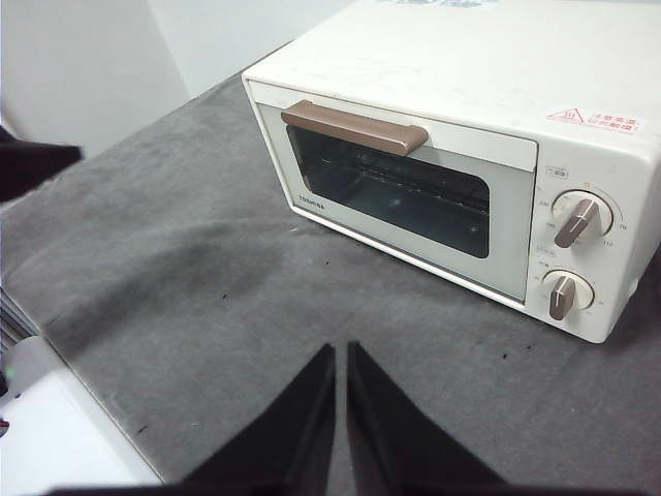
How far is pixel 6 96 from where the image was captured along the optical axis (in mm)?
1304

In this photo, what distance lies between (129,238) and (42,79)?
1.011 meters

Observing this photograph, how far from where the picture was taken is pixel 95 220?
697mm

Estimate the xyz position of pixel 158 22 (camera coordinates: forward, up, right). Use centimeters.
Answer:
(147.1, 70.5, -56.6)

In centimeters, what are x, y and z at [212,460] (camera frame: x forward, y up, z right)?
(7.3, -3.3, -2.0)

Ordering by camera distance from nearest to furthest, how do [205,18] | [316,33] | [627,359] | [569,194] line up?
1. [569,194]
2. [627,359]
3. [316,33]
4. [205,18]

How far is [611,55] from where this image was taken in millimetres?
332

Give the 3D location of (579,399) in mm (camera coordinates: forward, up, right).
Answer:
(367, -120, 189)

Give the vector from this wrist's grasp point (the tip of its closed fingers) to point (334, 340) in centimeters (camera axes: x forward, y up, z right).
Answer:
(33.2, -6.2, -0.6)

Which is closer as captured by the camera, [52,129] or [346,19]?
[346,19]

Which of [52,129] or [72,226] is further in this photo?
[52,129]

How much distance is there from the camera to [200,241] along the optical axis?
610mm

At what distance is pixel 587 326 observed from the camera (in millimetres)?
360

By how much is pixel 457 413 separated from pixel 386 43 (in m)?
0.331

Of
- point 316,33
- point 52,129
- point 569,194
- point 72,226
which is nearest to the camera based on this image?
point 569,194

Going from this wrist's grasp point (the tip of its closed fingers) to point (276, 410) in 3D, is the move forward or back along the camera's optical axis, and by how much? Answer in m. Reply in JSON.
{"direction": "back", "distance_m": 0.037}

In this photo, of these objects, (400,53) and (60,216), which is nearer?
(400,53)

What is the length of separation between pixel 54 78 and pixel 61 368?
118.4 cm

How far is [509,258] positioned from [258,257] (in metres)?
0.301

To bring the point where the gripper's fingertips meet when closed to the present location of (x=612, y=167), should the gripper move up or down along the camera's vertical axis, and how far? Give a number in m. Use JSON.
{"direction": "up", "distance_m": 0.074}

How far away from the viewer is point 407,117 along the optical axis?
1.142 ft

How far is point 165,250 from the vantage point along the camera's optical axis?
61.1 centimetres

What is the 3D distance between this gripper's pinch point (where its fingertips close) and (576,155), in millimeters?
222

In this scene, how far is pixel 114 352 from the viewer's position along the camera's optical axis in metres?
0.503

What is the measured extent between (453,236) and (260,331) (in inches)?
8.61

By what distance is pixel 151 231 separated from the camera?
64.8 cm

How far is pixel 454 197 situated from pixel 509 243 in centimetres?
5.5
